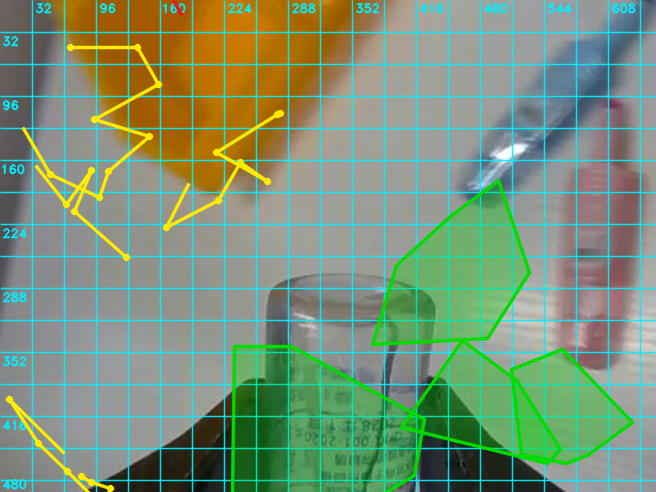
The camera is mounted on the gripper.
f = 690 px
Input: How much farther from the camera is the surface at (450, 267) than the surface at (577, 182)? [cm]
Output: 4.8 centimeters
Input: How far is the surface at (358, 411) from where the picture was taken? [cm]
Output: 12.0 centimeters
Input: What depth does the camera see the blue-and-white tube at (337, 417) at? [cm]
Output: 12.0 centimeters
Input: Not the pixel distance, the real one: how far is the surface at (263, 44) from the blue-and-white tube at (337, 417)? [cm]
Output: 32.2 centimeters
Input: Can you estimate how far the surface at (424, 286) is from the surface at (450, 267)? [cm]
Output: 1.8 centimeters
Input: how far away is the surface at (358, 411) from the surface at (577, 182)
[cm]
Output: 20.7 centimeters
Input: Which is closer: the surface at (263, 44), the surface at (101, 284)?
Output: the surface at (263, 44)
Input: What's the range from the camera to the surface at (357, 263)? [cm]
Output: 38.2 centimeters
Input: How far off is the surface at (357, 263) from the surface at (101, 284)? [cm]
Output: 26.7 centimeters
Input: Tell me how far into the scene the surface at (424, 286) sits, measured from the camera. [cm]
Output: 34.8 centimeters
